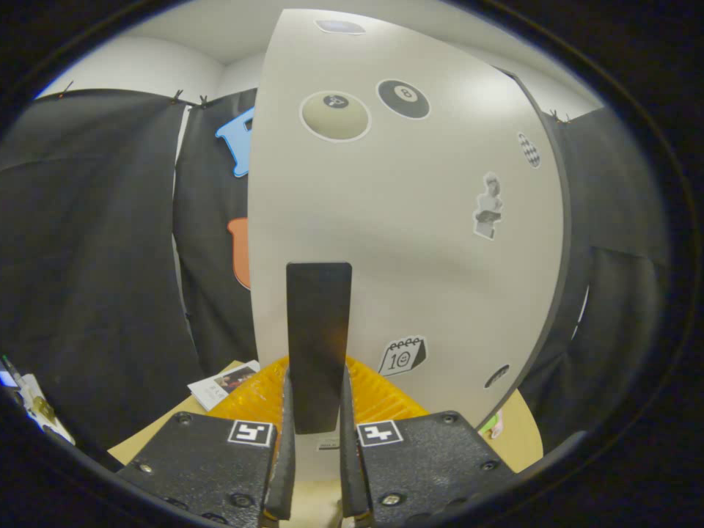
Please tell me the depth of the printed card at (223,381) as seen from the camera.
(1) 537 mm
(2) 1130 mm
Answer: 1
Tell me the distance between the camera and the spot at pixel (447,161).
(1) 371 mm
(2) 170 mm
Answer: 2
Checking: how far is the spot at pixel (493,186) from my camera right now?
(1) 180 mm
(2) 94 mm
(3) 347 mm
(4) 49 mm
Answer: 1
